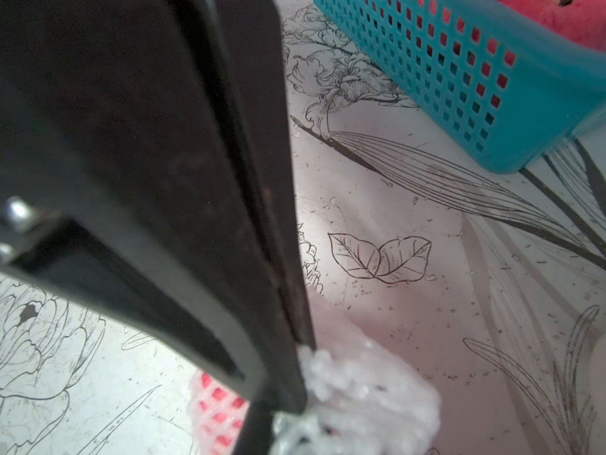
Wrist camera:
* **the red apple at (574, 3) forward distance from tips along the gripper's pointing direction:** 13.2cm
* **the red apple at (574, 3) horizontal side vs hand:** Right
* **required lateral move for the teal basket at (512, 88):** Right
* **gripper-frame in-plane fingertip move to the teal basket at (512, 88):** Right 11.0cm, up 7.9cm
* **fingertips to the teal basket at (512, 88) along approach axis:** 8.9cm
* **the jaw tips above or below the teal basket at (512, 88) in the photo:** Below
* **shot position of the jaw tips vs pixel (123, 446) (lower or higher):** Higher
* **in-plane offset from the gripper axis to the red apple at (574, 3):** Right 16.1cm, up 11.8cm
